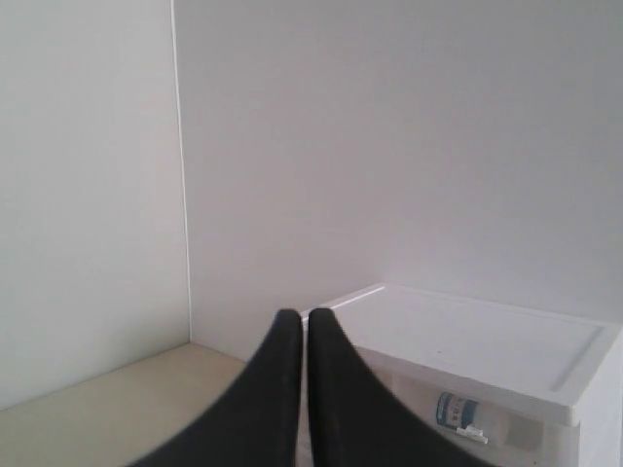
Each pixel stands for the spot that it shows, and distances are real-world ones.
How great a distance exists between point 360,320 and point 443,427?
18.3cm

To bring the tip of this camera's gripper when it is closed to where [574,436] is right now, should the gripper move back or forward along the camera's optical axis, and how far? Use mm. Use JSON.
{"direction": "forward", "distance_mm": 314}

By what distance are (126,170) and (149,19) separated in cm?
33.3

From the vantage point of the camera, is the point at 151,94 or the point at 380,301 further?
the point at 151,94

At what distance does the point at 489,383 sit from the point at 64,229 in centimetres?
82.1

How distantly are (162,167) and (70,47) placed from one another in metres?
0.30

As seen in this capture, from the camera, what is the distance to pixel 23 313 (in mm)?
899

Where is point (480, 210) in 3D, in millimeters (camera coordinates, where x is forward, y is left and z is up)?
(701, -248, 3)

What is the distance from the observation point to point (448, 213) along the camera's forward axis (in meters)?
0.73

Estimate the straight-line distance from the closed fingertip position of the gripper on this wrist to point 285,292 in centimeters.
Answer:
87.0

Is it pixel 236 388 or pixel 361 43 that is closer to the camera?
pixel 236 388

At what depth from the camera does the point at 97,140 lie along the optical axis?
38.64 inches

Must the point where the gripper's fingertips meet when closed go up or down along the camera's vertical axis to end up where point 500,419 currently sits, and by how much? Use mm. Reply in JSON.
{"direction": "down", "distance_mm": 170}

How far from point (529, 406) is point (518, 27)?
471 millimetres

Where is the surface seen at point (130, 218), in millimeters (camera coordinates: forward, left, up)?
(1058, 393, -13)

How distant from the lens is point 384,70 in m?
0.77

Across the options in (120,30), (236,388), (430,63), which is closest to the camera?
(236,388)

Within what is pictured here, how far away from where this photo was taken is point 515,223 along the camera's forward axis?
672mm

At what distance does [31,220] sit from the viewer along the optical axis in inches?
35.19

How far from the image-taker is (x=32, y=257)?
90.0cm

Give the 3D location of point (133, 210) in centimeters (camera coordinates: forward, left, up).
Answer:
(106.0, 38.8, 0.4)

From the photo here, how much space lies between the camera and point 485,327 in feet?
2.04

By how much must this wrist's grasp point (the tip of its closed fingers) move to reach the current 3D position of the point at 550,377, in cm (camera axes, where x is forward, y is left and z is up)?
(35.8, -23.8, -13.2)

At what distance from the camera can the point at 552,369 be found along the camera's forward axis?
49.9cm

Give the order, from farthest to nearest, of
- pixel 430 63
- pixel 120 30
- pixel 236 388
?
pixel 120 30, pixel 430 63, pixel 236 388

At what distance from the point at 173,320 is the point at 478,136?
0.84 meters
